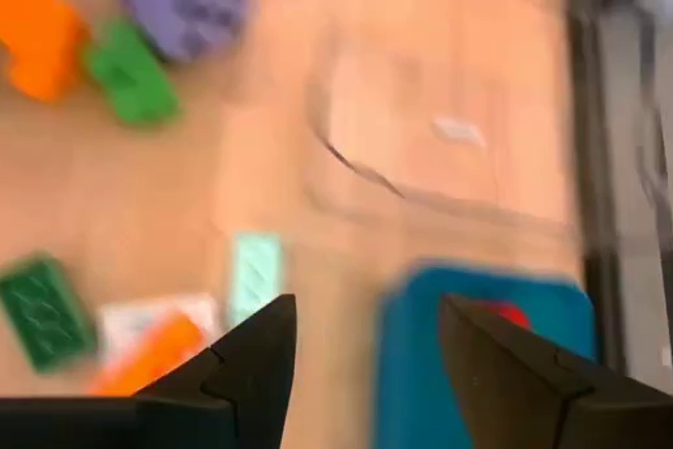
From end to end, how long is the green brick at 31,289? It comes to about 6.2 centimeters.
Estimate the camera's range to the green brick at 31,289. Depth: 23.9 centimeters.
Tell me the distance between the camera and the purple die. Around 26.9 centimeters.
